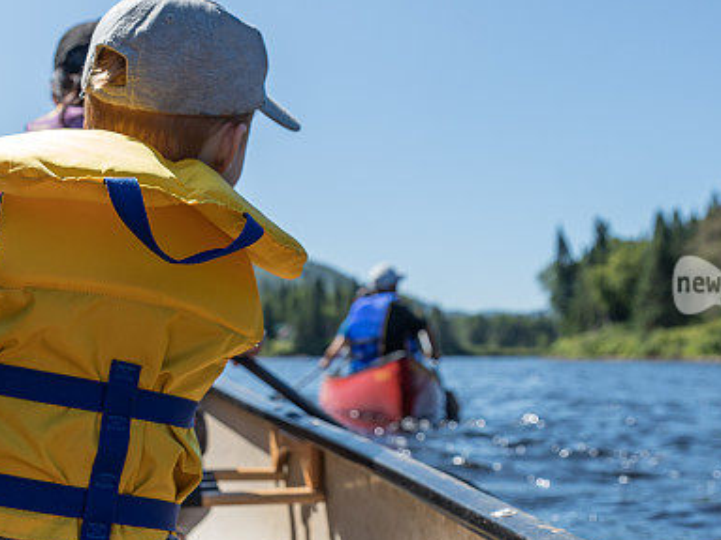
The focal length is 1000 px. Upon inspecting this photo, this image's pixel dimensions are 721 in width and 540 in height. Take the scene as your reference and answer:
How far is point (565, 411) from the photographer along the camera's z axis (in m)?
16.7

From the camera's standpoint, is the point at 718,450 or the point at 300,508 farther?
the point at 718,450

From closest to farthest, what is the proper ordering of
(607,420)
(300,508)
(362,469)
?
(362,469) < (300,508) < (607,420)

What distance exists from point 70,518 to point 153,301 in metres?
0.31

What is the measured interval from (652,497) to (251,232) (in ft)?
21.6

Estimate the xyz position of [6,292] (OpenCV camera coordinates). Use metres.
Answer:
(-0.47, 0.03, 1.31)

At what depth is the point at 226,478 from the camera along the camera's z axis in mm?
4217

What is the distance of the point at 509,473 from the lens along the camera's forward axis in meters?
8.34

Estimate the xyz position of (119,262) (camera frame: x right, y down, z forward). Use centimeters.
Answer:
(-32, -1, 133)

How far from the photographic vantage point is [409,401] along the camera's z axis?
11.5 metres

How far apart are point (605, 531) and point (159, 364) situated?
508 centimetres

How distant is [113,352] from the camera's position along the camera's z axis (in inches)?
52.8

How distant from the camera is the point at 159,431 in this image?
1.41m

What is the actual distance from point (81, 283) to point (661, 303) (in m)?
80.9

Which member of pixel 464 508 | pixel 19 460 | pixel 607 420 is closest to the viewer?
pixel 19 460

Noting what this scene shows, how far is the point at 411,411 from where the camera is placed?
1148cm

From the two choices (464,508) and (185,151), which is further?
(464,508)

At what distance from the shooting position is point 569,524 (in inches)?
239

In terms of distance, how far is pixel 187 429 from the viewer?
4.90 feet

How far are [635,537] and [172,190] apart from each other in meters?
5.10

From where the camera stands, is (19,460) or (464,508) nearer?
(19,460)

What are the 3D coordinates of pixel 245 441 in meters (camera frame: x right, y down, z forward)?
(-0.60, 0.89, 5.20)

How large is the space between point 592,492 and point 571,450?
9.39ft
